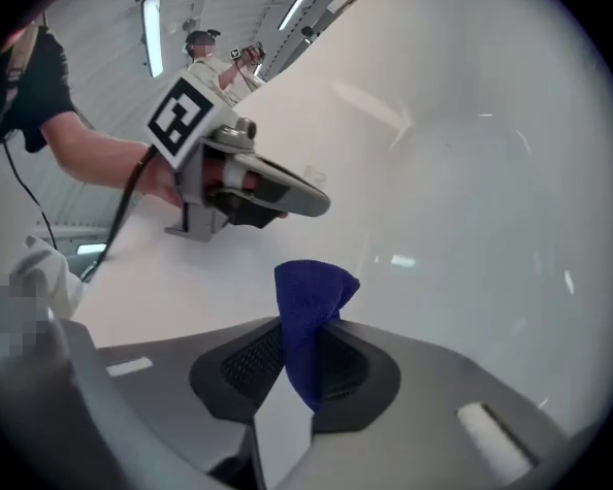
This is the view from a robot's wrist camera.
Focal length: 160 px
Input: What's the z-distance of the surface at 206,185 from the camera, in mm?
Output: 123 millimeters or so.
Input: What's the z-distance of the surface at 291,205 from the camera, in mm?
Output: 147 millimeters or so.
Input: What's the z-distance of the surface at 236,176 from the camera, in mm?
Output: 125 millimeters or so.
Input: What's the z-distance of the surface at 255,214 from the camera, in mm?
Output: 190 millimeters or so.
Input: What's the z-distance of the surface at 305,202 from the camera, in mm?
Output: 149 millimeters or so.
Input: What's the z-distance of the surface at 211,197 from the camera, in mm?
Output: 137 millimeters or so.
